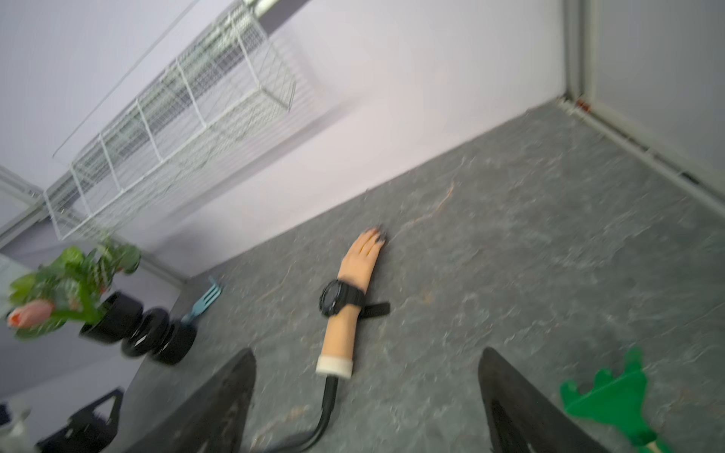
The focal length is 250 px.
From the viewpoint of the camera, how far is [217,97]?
0.506 m

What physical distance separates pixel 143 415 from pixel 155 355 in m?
0.106

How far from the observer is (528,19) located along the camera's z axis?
41.7cm

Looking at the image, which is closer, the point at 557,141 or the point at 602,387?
the point at 602,387

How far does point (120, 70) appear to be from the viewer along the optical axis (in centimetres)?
47.5

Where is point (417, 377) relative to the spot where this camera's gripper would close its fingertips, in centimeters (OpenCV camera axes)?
(6.5, 12.9, 21.5)

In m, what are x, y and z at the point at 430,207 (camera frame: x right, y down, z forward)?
(0.123, -0.023, 0.475)

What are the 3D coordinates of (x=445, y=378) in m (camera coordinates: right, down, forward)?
(0.094, 0.172, 0.294)

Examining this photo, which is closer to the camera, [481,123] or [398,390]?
[398,390]

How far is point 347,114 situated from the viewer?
52.6 cm

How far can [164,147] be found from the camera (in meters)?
0.577

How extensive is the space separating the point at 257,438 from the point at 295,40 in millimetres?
604

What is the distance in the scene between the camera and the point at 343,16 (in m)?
0.430

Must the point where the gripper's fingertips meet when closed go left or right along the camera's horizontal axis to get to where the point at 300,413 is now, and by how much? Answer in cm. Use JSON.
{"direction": "left", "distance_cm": 9.2}

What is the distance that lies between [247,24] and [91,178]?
0.534m

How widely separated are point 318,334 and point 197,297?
507 millimetres

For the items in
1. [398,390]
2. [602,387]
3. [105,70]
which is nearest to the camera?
[602,387]

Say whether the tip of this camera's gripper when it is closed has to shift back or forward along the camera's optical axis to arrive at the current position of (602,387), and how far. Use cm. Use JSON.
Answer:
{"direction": "forward", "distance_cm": 11.5}

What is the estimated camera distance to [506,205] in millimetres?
394

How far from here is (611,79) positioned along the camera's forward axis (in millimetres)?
396

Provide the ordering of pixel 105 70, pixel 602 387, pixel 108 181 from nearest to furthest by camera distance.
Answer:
pixel 602 387, pixel 105 70, pixel 108 181

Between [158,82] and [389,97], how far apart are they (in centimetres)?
43.6

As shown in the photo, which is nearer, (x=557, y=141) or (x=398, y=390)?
(x=398, y=390)

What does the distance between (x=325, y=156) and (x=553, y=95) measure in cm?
46.9

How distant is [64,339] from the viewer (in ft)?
1.993

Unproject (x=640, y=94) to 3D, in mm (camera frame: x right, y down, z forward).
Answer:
(387, -164, 354)

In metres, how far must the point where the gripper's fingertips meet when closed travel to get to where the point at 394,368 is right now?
0.271
